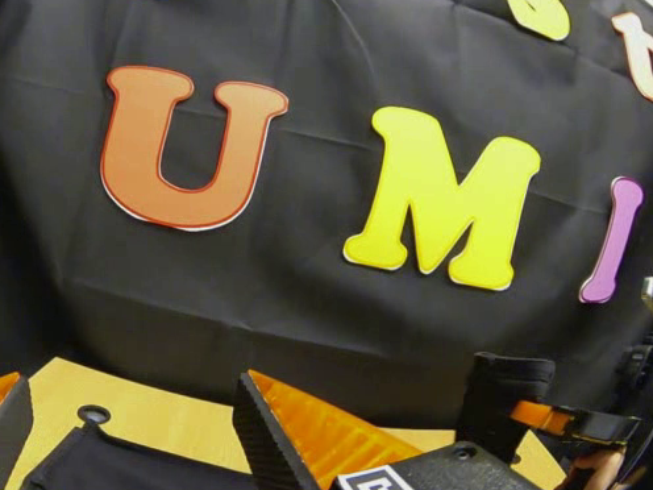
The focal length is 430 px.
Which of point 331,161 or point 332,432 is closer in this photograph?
point 332,432

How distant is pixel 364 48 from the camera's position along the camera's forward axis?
642mm

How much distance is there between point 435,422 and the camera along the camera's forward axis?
2.515 ft

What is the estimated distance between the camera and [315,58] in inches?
25.07

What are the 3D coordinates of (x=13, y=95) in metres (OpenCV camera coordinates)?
(-0.503, -0.291, 0.517)

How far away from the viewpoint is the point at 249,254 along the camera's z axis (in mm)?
650

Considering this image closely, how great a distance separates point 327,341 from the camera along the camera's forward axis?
0.682 metres

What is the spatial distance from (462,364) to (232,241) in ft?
1.626

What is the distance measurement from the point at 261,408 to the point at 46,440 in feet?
1.628

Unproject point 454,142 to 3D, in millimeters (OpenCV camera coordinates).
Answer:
(227, -178, 671)

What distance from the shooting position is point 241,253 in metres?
0.647

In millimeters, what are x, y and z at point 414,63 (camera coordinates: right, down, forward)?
(176, -328, 653)

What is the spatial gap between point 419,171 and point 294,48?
30.2 cm

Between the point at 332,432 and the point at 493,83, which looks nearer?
the point at 332,432

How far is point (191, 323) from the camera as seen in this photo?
2.129 feet

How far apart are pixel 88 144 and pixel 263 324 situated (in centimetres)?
44.8

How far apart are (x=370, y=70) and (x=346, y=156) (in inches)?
6.69

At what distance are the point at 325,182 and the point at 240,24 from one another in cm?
33.5

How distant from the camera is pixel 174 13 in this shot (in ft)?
1.968

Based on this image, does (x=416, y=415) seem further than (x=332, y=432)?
Yes

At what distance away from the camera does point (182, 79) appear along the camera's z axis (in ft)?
1.980
